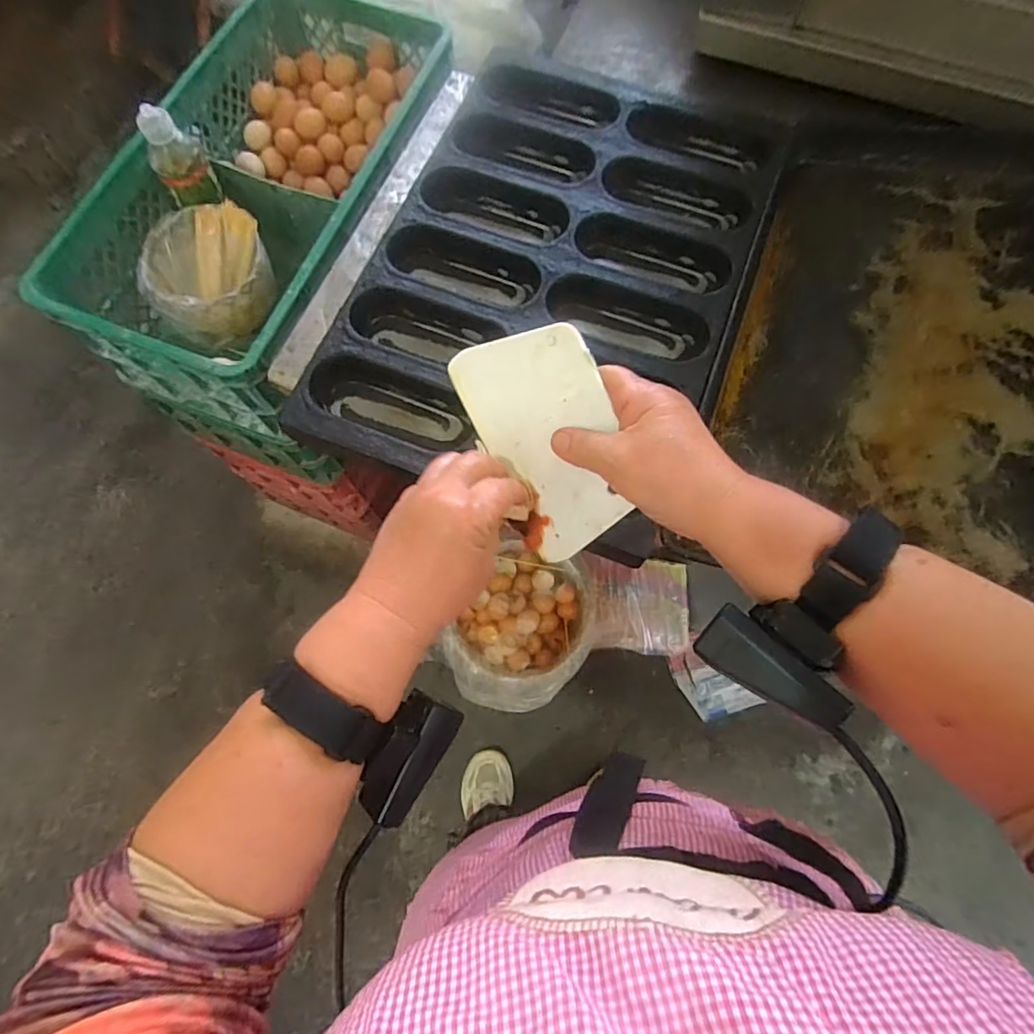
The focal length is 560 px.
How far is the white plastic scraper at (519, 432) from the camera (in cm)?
35.5
